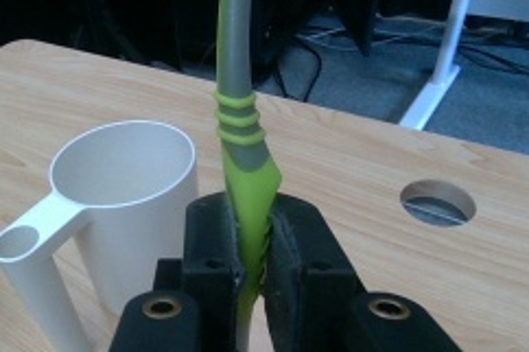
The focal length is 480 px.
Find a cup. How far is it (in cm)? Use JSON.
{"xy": [121, 171], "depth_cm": 28.6}
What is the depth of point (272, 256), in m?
0.096
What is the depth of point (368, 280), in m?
0.293
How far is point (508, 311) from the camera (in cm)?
26.8
